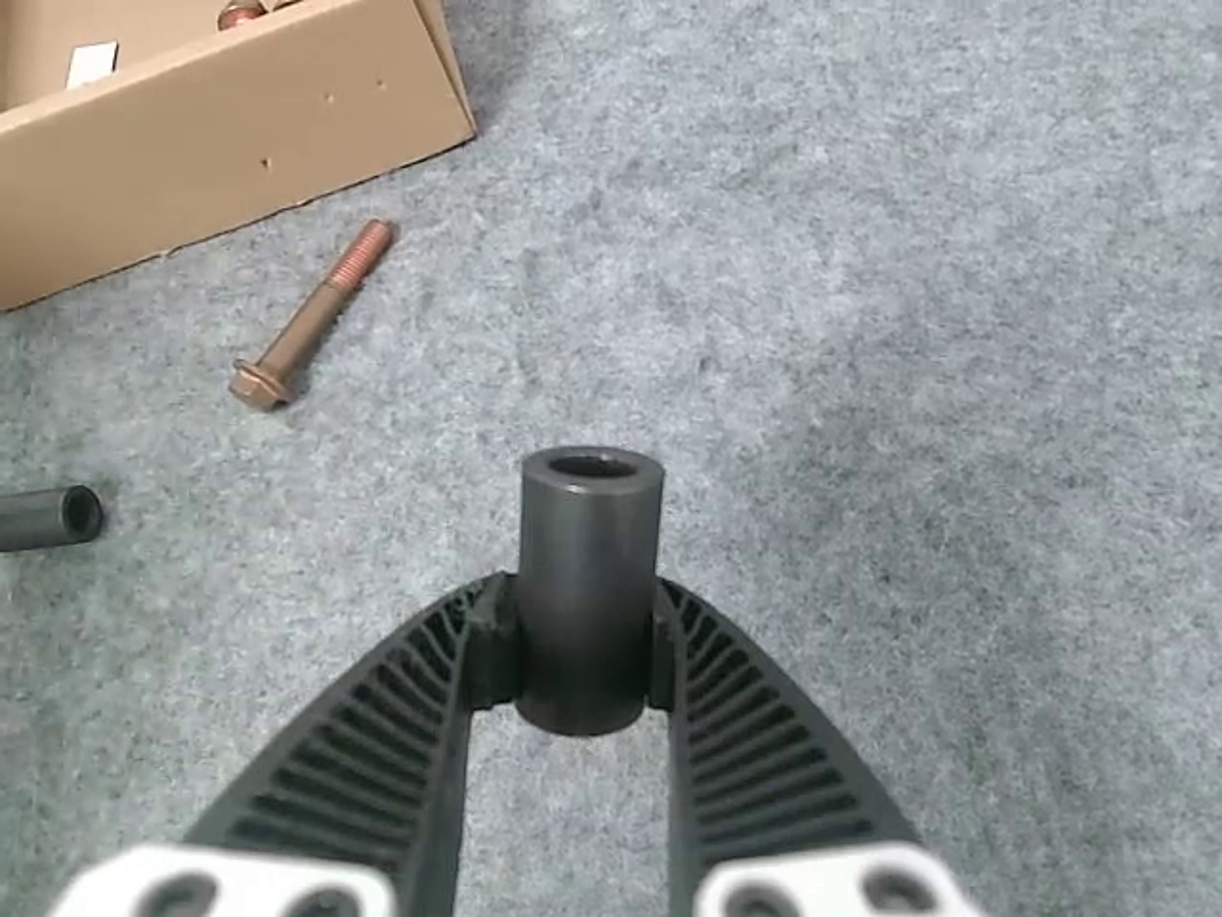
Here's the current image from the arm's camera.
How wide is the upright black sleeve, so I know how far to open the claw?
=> roughly 2.0 cm
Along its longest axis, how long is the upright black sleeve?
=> roughly 4.2 cm
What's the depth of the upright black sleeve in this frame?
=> roughly 11.8 cm
